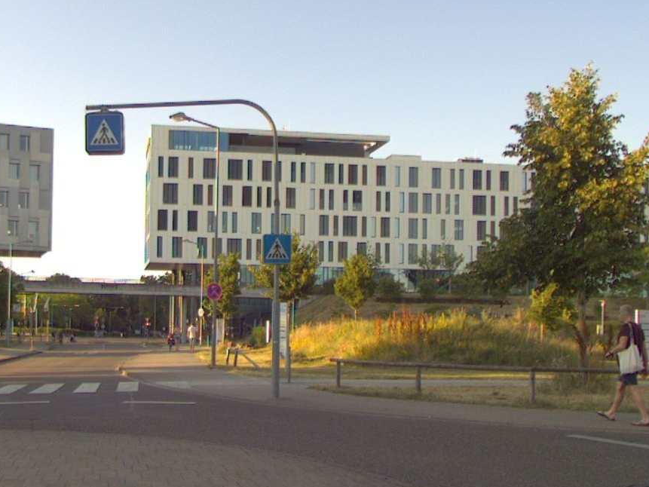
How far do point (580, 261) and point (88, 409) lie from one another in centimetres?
1086

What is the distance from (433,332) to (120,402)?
17874 millimetres

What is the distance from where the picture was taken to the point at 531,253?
1697 cm

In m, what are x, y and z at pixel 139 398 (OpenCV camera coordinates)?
(-3.55, 2.85, 13.77)

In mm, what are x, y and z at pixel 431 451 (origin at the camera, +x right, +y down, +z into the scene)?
(1190, 2284, 8650)

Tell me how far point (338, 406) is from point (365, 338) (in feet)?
53.1

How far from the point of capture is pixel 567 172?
16648 millimetres

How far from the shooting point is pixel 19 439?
8737mm

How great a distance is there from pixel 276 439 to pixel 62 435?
2.82 meters

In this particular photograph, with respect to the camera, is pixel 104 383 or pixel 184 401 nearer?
pixel 184 401

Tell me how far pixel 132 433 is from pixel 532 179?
473 inches

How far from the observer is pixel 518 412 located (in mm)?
12566

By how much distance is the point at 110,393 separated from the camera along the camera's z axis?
14773mm

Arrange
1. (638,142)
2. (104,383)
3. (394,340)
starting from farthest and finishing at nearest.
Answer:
(394,340) → (104,383) → (638,142)

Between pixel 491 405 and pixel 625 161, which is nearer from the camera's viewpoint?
pixel 491 405

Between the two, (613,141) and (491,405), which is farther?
(613,141)

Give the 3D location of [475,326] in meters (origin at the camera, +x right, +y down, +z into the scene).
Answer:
(5.66, 3.13, 29.95)

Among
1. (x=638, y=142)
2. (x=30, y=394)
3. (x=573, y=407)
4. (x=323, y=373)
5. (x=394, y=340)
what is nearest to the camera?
(x=573, y=407)

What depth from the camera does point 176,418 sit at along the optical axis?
11.2m

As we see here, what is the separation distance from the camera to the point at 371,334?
95.6ft

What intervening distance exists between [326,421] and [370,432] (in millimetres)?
1070

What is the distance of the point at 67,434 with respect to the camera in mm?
9171

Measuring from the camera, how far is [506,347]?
28.4 meters
